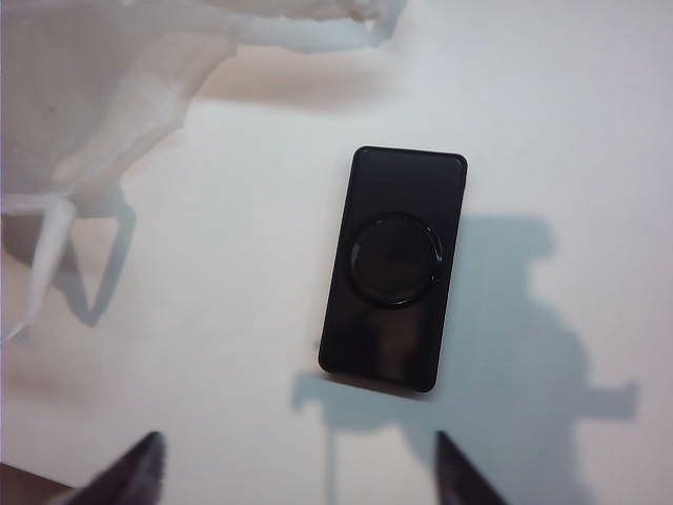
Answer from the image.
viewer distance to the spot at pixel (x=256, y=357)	30.9 centimeters.
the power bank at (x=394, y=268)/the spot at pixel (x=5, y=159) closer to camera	The power bank at (x=394, y=268).
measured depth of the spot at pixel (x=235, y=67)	34.3 centimeters.
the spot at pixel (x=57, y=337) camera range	34.2 centimeters.
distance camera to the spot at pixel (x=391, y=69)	31.8 centimeters.
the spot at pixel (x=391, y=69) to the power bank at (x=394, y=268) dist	13.6 centimeters.
